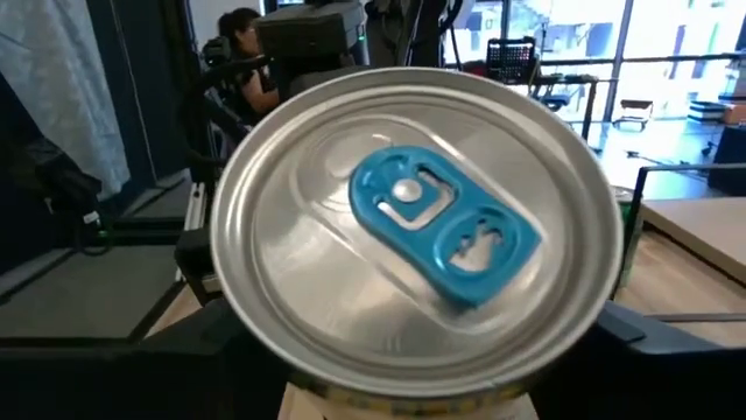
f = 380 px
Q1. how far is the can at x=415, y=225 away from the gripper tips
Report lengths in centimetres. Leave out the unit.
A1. 4.6

